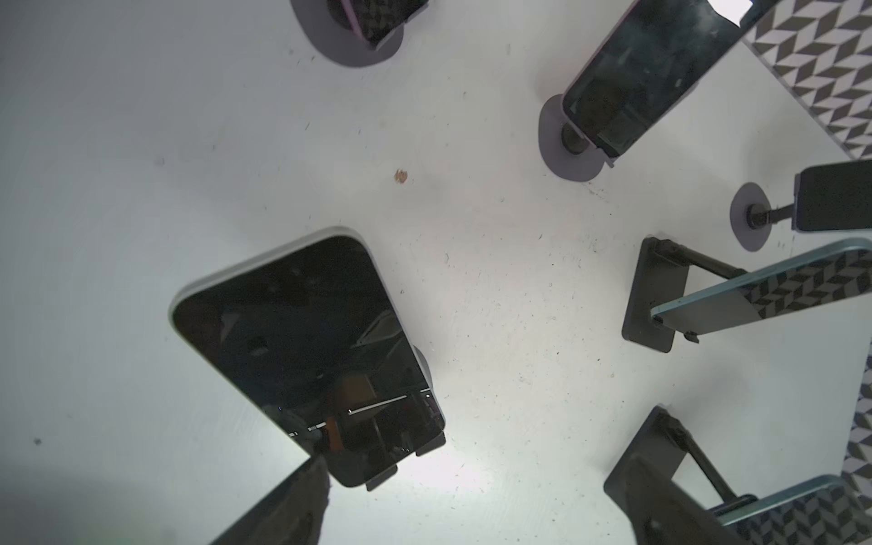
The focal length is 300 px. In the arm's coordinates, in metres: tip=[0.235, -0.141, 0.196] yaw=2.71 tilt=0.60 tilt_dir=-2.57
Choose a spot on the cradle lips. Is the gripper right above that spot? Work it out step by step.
Cradle lips: pixel (382, 476)
Where the gripper would land: (410, 393)
Offset right in the image ≈ -0.016 m
Offset up in the image ≈ -0.052 m
Image right, in the arm's axes = (cos(yaw), sin(yaw)) = (cos(2.71), sin(2.71)) = (-0.908, 0.418)
Image up, in the arm's axes = (-sin(yaw), cos(yaw)) = (-0.418, -0.908)
Move = offset right × image right + offset up × image up = -0.016 × (-0.908, 0.418) + (-0.052) × (-0.418, -0.908) = (0.036, 0.041) m
Target = tip + move = (0.235, -0.141) + (0.036, 0.041) = (0.271, -0.100) m
Length of the move = √(0.036² + 0.041²) = 0.055 m
Lined up (within 0.02 m)? 0.055 ≥ 0.02, so no
